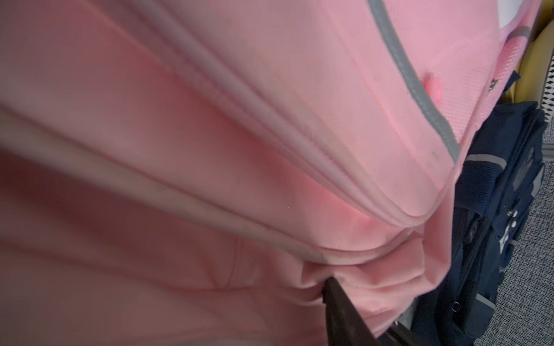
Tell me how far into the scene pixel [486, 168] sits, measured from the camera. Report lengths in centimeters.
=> ~28.2 centimeters
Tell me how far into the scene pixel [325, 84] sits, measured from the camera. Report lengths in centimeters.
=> ~5.9 centimeters
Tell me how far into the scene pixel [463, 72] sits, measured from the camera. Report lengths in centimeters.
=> ~10.3 centimeters
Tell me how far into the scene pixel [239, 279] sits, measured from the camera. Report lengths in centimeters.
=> ~8.5 centimeters
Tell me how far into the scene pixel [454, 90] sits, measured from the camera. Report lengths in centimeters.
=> ~10.4 centimeters
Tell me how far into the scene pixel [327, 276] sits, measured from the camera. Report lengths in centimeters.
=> ~9.3 centimeters
